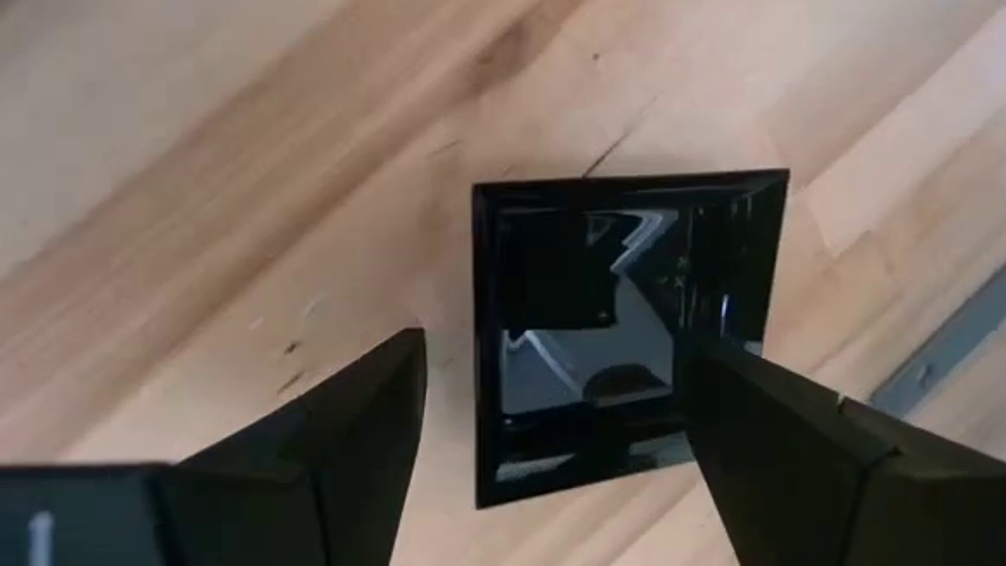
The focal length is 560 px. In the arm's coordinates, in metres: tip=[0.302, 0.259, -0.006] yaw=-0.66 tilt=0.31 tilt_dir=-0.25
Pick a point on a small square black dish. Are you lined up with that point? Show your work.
Small square black dish: at (627, 262)
Where the gripper would land: (553, 356)
Gap right in the image ~ 0.015 m
Gap up in the image ~ 0.018 m
Image right, in the arm's axes = (cos(yaw), sin(yaw)) = (cos(-0.66), sin(-0.66)) = (0.790, -0.613)
Image up, in the arm's axes = (-sin(yaw), cos(yaw)) = (0.613, 0.790)
Move = gap right * image right + gap up * image up = 0.015 * (0.790, -0.613) + 0.018 * (0.613, 0.790) = (0.023, 0.005) m
Target = tip + move = (0.302, 0.259) + (0.023, 0.005) = (0.325, 0.264) m
Distance to move = sqrt(0.023**2 + 0.005**2) = 0.024 m
Lined up (within 0.02 m)? 0.024 >= 0.02, so no
